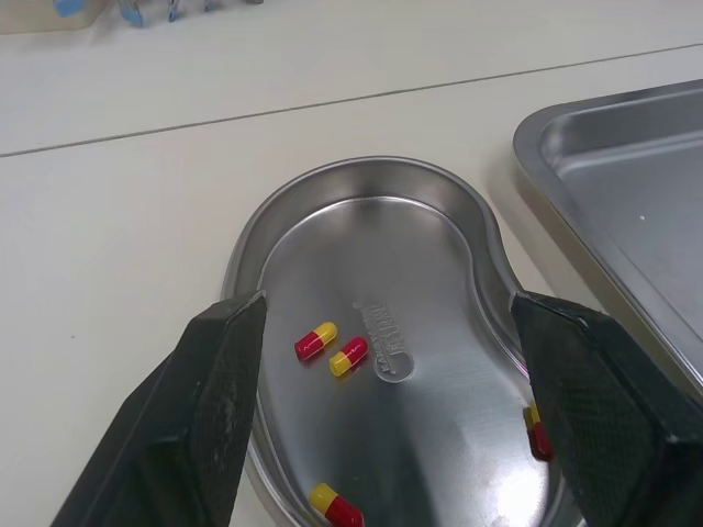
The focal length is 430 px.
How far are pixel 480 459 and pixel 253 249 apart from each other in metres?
0.12

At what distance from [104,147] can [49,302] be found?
0.389 ft

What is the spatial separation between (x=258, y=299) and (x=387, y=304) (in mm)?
87

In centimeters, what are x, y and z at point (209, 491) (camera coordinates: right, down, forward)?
(-2.2, 3.4, 6.4)

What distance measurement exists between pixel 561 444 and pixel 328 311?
111mm

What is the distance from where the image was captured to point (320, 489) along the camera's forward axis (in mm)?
134

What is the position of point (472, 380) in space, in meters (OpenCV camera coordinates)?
(0.041, 0.042, 0.153)

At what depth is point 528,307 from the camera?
0.09 meters

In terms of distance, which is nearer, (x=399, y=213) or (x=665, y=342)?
(x=665, y=342)

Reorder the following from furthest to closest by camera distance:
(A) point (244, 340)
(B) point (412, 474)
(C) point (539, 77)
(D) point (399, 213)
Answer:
(C) point (539, 77), (D) point (399, 213), (B) point (412, 474), (A) point (244, 340)

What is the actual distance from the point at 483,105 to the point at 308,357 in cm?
19.8

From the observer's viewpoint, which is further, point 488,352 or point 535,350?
point 488,352

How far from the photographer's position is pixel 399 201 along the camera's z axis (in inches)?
8.27

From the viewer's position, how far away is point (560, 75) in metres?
0.29

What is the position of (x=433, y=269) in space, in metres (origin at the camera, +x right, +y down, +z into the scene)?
(0.033, 0.003, 0.185)

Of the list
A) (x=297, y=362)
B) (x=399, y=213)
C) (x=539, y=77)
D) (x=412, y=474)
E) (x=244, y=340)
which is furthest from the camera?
(x=539, y=77)

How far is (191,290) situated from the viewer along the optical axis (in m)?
0.18

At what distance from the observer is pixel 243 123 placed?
10.54 inches

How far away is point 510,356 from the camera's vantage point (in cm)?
15.5

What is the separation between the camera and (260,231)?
0.18 m

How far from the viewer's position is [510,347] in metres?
0.16

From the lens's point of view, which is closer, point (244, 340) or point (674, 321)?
point (244, 340)

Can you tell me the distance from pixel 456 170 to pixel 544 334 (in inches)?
6.01
